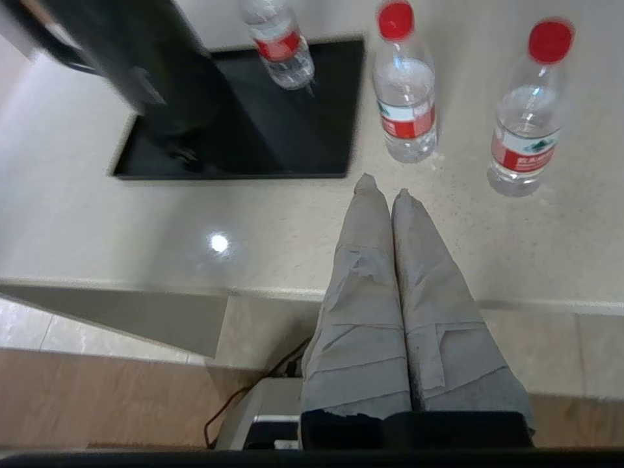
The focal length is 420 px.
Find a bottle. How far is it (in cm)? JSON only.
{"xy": [529, 117], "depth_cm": 34.8}
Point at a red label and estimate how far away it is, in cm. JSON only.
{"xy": [277, 49], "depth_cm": 54.7}
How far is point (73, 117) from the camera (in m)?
0.627
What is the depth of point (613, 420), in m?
1.073
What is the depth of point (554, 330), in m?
1.146
